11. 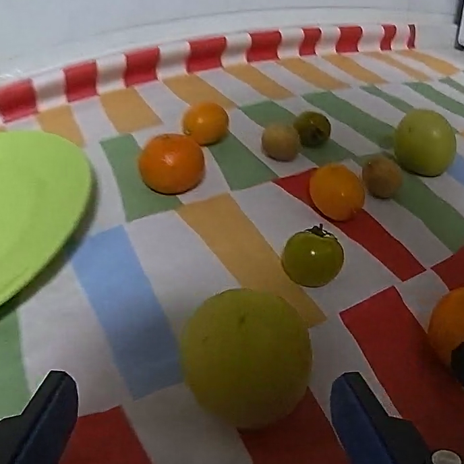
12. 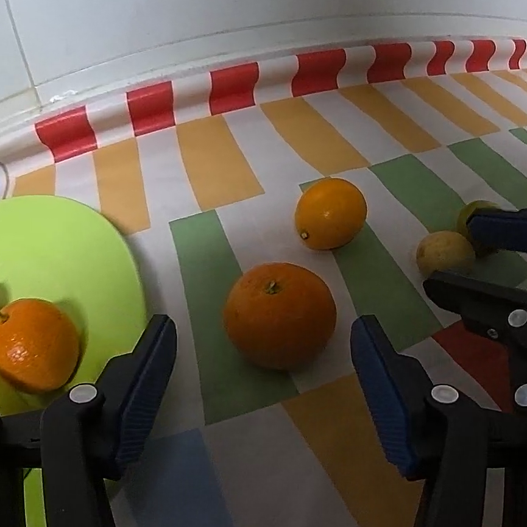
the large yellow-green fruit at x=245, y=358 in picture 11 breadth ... 4.6 centimeters.
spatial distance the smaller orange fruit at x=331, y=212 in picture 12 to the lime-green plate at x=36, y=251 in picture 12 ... 16.0 centimeters.
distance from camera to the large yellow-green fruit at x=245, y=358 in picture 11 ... 13.1 centimeters.
